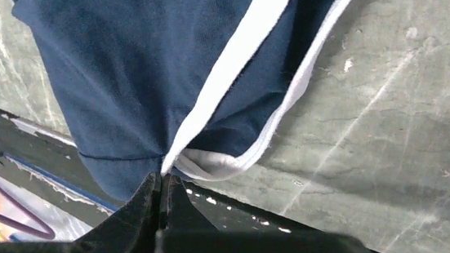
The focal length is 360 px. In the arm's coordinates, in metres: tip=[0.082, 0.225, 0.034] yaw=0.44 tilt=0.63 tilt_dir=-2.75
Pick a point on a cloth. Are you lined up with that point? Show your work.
Cloth: pixel (180, 26)
Where the gripper would land if lowered vertically: (184, 160)
Gap right in the picture ~ -0.007 m
Gap up in the picture ~ 0.060 m
Picture right, in the arm's axes = (cos(yaw), sin(yaw)) = (cos(0.44), sin(0.44)) = (0.905, 0.426)
Picture up, in the arm's axes = (-sin(yaw), cos(yaw)) = (-0.426, 0.905)
Move = gap right * picture right + gap up * picture up = -0.007 * (0.905, 0.426) + 0.060 * (-0.426, 0.905) = (-0.032, 0.051) m
Target = tip + move = (0.082, 0.225) + (-0.032, 0.051) = (0.050, 0.276) m
Length of the move = sqrt((-0.032)**2 + 0.051**2) = 0.060 m
Lined up (within 0.02 m)? 0.060 >= 0.02, so no
